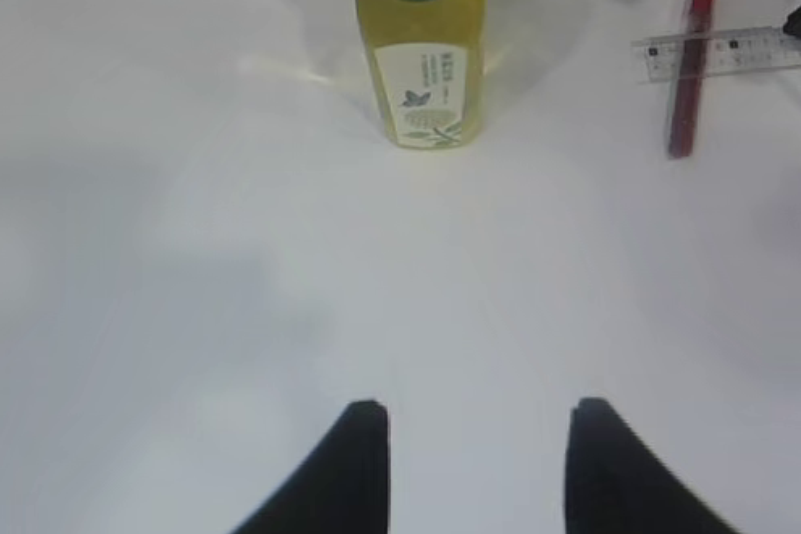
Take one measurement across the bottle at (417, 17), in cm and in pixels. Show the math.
Real size ≈ 5.7 cm
Endpoints: (359, 17), (483, 17)
Apparent size = 483 - 359 = 124 px
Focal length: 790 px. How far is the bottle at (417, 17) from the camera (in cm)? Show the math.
Depth = focal length · real size / apparent size = 790 · 5.7 / 124 = 36.3 cm
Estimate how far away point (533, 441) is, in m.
0.440
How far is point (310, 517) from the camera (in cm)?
8.5
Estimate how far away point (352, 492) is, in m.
0.090
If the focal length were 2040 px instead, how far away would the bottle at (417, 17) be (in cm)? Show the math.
Depth = focal length · real size / apparent size = 2040 · 5.7 / 124 = 93.8 cm
